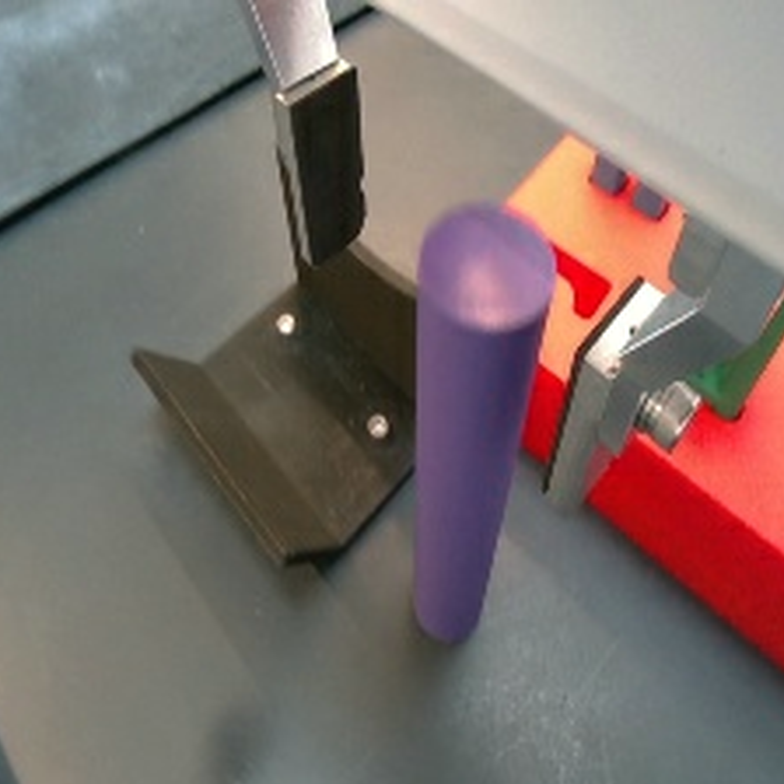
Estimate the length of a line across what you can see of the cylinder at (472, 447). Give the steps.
Real size ~ 14.6 cm
Edges: (457, 639), (493, 206)
Size in pixels = sqrt((493 - 457)**2 + (639 - 206)**2) = 434 px
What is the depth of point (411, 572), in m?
0.255
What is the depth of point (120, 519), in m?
0.266
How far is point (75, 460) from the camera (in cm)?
28.1
